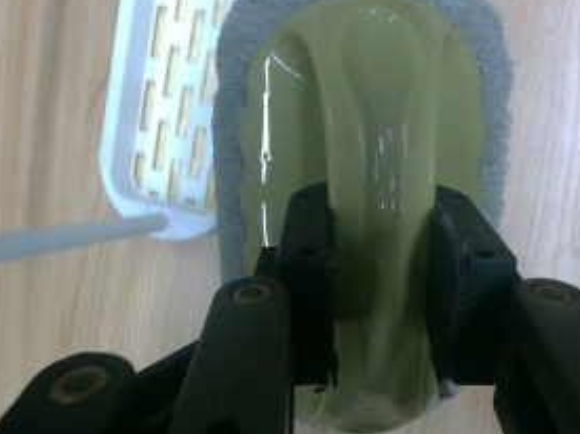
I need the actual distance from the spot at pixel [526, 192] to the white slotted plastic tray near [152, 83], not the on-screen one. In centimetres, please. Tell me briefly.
approx 16.2 centimeters
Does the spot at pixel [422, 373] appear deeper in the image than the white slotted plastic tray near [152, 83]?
No
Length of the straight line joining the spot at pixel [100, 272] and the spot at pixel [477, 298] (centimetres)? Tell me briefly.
approx 20.4 centimeters
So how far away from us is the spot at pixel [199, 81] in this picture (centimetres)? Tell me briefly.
Depth: 19.6 centimeters.
